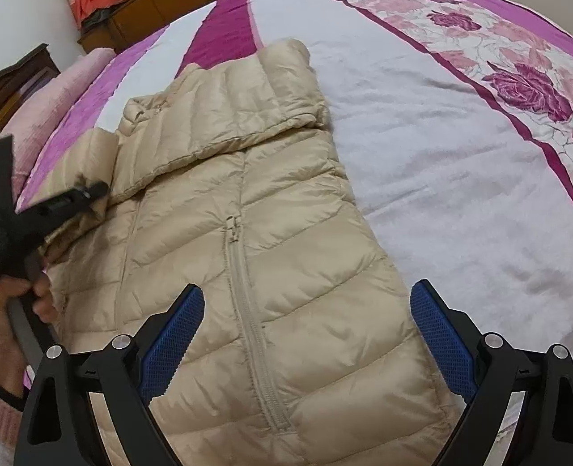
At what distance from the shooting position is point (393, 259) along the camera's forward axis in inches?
6.73

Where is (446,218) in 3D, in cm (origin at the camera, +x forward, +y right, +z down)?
(17.0, 11.3, -0.9)

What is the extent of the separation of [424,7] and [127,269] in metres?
0.630

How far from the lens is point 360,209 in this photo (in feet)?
0.647

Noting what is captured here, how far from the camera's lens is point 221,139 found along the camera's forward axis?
0.807 ft

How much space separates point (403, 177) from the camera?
0.197 m

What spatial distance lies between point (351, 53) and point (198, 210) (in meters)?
0.288

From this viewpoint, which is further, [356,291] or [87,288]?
[87,288]

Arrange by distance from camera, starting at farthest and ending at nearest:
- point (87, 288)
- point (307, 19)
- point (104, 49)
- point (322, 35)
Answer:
point (104, 49), point (307, 19), point (322, 35), point (87, 288)

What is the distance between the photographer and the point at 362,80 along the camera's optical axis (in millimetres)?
267

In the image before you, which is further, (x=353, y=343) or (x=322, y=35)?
(x=322, y=35)

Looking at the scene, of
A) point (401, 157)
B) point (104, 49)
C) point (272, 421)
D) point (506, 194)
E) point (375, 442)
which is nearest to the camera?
point (375, 442)

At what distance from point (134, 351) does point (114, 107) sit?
700 mm

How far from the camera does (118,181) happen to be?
0.291m

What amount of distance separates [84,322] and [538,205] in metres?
0.415

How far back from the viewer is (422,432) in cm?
9.2

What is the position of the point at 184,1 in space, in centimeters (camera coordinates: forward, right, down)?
(140.5, -83.1, -172.9)

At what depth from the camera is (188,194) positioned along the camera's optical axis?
0.242m

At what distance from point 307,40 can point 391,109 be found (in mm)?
241

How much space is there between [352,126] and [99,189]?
0.281m

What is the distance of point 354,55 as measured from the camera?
0.301 meters

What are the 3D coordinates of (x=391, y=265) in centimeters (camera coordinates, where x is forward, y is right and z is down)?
(14.2, 5.8, 1.8)

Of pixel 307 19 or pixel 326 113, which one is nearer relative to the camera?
pixel 326 113
